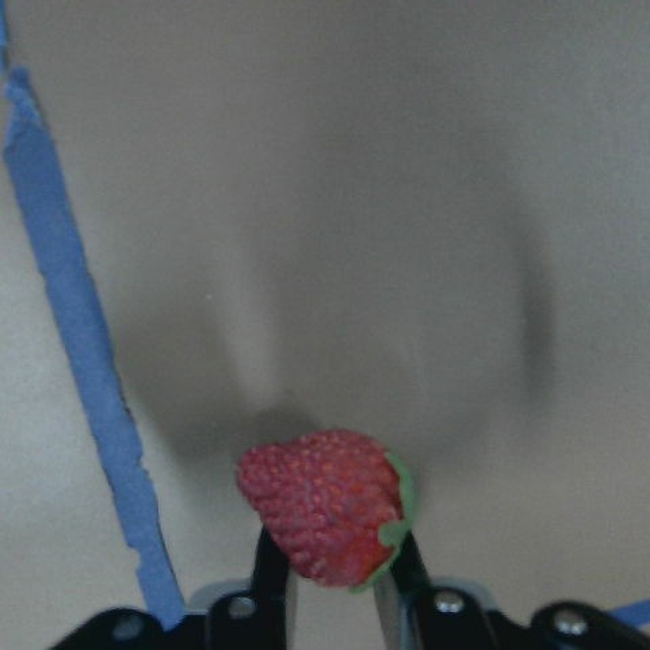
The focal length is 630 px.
object width the strawberry - 3.1 cm
range to the strawberry - 12.7 cm
